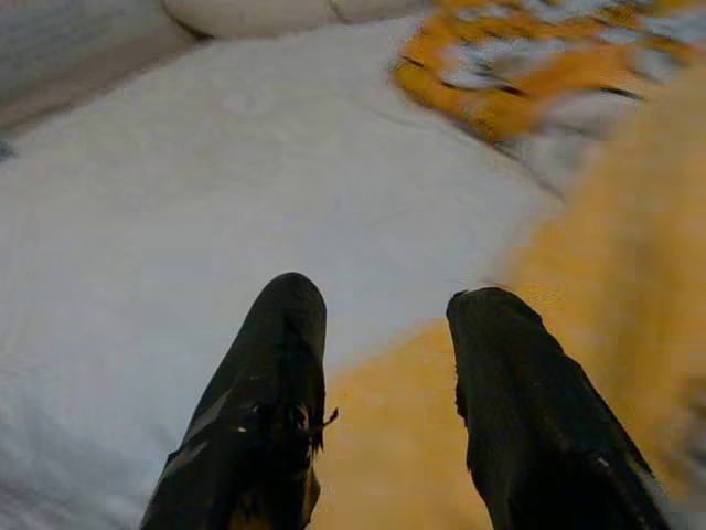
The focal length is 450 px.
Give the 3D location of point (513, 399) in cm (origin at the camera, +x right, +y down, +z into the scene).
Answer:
(2.4, 2.0, 6.5)

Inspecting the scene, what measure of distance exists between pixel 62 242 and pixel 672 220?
1.865ft

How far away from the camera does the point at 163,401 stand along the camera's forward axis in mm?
314

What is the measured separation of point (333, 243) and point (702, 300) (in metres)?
0.276

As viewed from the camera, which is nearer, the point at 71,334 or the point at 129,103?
the point at 71,334

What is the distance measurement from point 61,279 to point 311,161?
0.994 feet

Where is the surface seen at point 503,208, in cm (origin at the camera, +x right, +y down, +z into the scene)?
(13.9, -4.9, 40.9)

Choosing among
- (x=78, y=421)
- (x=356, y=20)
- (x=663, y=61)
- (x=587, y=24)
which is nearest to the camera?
(x=78, y=421)

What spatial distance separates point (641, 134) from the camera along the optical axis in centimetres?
29.5

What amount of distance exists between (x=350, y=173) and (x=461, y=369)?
447mm

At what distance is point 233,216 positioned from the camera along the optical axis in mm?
487

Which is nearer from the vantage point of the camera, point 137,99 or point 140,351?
point 140,351

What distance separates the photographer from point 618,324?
8.48 inches

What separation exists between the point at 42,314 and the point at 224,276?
17.3 cm

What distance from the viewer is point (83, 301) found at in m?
0.414

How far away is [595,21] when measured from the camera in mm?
785

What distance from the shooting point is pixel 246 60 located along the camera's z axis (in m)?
1.050

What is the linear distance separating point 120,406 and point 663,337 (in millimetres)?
338

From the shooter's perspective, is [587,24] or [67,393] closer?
[67,393]

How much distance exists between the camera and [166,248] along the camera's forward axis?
460 mm

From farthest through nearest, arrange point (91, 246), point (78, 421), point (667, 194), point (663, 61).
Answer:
point (91, 246)
point (663, 61)
point (78, 421)
point (667, 194)

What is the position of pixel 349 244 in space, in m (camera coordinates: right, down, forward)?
(-0.003, -0.016, 0.411)

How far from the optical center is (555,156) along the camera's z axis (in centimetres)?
39.9
